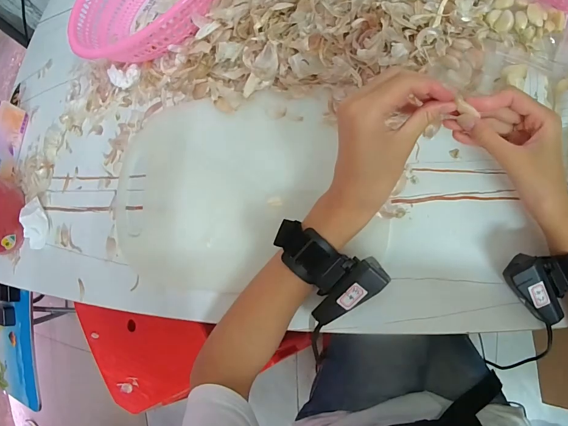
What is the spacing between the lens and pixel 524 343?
2.871 feet

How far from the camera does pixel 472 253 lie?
31.5 centimetres

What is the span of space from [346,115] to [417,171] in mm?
131

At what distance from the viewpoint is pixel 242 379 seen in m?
0.327

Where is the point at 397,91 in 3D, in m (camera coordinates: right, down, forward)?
(0.075, -0.085, 0.241)

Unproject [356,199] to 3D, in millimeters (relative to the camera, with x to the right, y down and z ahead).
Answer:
(55, -10, 282)

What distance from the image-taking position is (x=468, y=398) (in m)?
0.380

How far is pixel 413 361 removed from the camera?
0.434m

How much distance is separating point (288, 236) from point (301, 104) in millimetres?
157

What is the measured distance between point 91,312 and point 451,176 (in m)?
0.726

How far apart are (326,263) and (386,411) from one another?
24.8cm

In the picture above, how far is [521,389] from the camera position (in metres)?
0.851

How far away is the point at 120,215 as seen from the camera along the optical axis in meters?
0.430

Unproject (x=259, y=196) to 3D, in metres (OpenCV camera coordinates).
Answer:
(-0.024, -0.017, 0.374)

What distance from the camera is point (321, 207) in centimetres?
30.3

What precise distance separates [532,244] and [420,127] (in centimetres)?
17.1

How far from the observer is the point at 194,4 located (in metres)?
0.366
